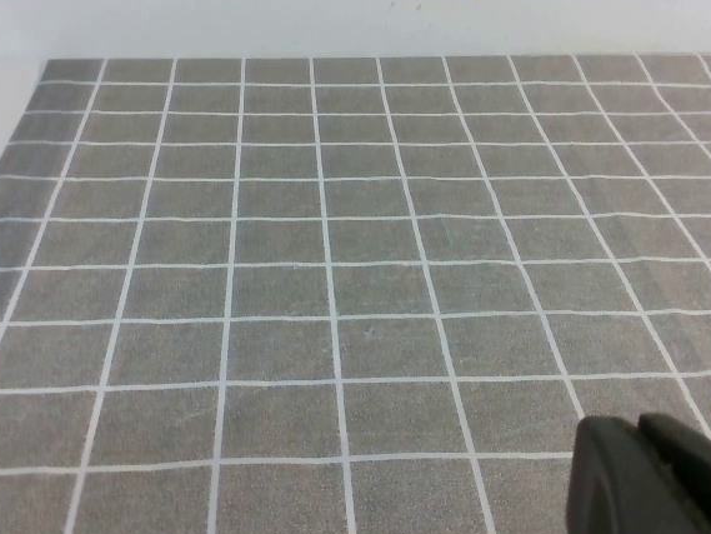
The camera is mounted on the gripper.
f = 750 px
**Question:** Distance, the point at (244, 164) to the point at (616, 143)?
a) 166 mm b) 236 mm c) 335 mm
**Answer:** b

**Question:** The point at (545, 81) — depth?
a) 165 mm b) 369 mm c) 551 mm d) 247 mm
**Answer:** c

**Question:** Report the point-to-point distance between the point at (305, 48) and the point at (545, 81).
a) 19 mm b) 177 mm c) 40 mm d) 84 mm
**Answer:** b

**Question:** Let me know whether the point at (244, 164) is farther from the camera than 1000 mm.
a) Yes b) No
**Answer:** b

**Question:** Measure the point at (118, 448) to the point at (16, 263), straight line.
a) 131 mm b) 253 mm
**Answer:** a

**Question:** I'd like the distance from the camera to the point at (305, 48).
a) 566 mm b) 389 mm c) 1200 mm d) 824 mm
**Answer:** a

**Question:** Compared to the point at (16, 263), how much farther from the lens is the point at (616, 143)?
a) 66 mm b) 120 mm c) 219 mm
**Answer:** b

